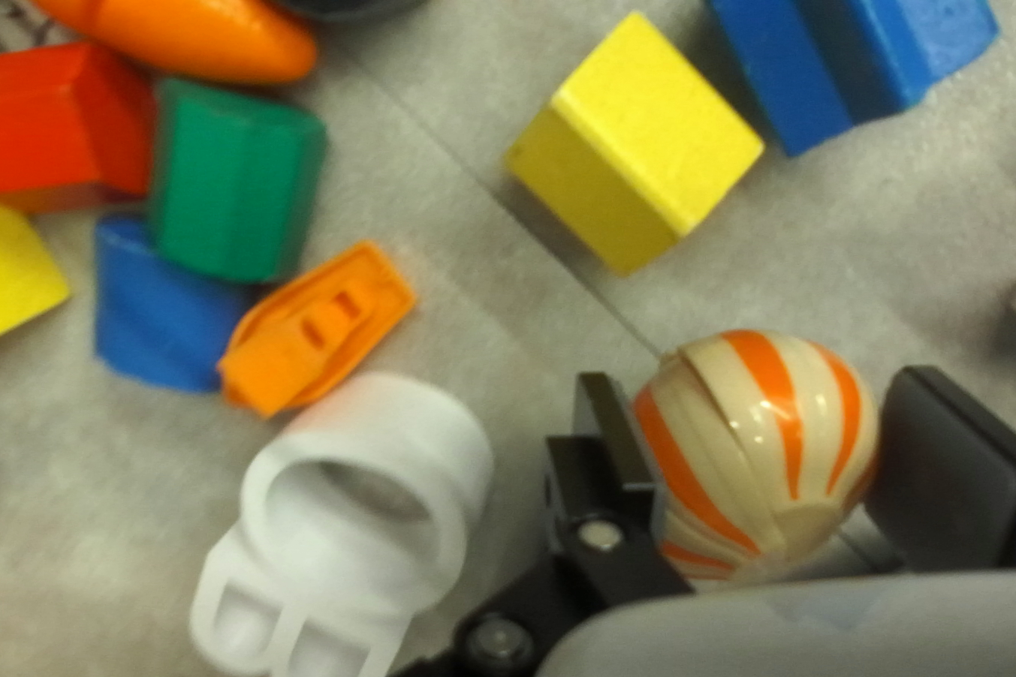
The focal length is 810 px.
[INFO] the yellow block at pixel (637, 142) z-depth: 159 millimeters
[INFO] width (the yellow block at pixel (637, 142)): 38 millimeters
